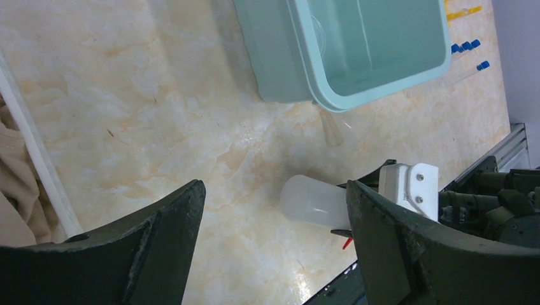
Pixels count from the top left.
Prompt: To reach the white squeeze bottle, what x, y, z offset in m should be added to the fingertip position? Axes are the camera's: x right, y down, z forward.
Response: (0.049, 0.042, 0.194)

